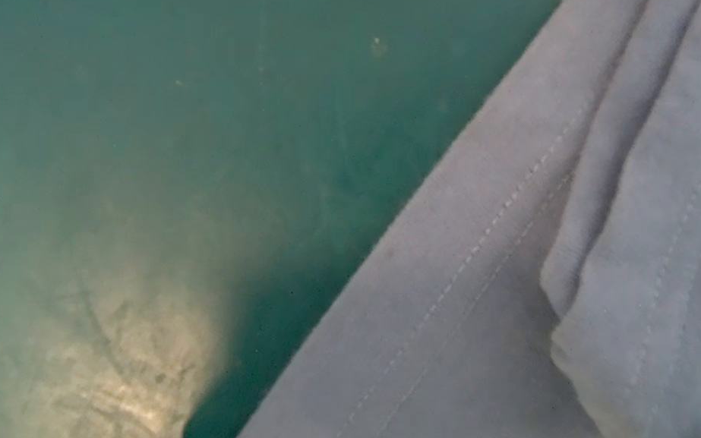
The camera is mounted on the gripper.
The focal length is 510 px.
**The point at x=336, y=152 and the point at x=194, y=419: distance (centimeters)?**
5.4 centimetres

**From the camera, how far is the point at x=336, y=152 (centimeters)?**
9.9 centimetres

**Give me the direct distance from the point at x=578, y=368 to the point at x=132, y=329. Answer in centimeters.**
8.3 centimetres

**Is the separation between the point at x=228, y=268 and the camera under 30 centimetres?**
yes

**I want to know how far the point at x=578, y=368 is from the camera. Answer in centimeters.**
9.2 centimetres

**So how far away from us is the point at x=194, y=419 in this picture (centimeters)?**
10.9 centimetres

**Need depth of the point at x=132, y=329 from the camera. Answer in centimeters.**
10.7 centimetres

